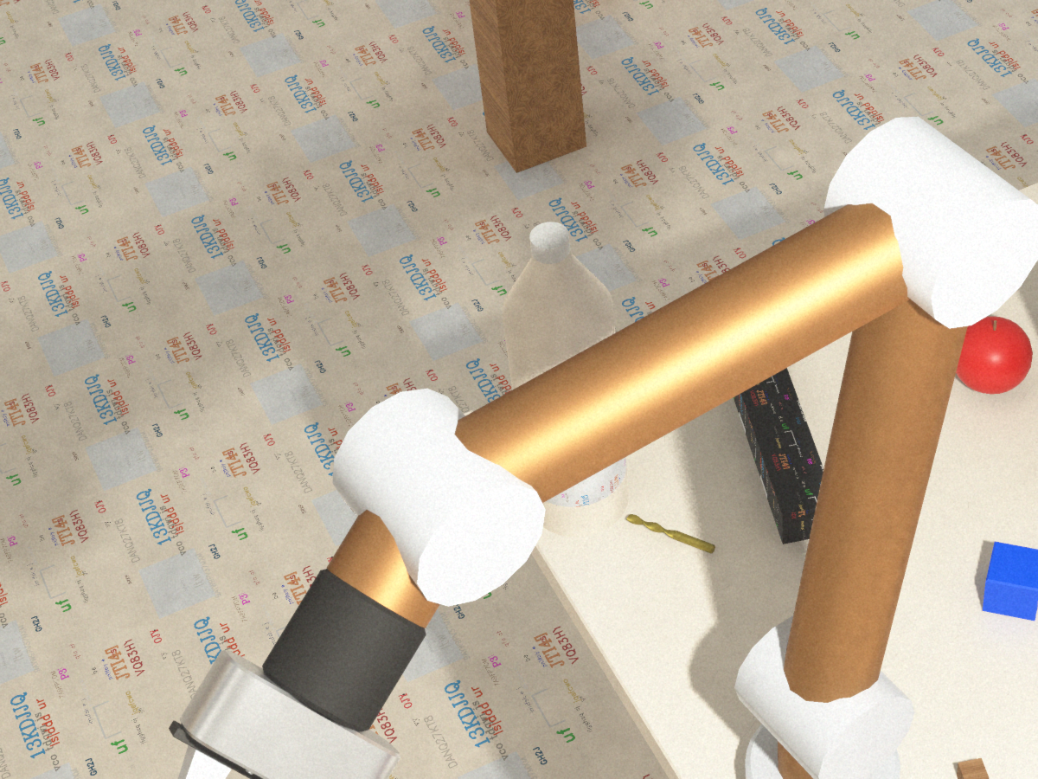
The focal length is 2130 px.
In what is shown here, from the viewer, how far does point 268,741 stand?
3.990ft

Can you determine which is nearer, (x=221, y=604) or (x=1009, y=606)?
(x=1009, y=606)

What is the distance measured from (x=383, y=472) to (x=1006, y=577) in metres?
0.669

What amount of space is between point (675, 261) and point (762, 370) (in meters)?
1.851

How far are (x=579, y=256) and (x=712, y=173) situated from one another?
25.9cm

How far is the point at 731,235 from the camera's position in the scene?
310.8 centimetres

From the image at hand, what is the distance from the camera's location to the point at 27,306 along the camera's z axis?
10.316ft

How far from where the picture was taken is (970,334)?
1.860 m

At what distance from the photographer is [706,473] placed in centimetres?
185.7

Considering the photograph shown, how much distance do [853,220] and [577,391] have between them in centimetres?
18.9

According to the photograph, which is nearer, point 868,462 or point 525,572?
point 868,462

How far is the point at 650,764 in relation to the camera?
250.8 cm

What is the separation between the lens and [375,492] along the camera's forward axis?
1.234 meters

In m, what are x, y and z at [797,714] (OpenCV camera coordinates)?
(0.198, 0.230, 1.510)

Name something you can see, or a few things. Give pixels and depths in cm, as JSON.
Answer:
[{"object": "box", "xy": [783, 453], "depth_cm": 181.3}]

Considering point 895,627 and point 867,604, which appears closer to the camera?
point 867,604

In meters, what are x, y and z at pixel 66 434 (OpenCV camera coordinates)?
(-0.629, 0.063, 2.960)

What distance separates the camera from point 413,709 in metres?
2.593
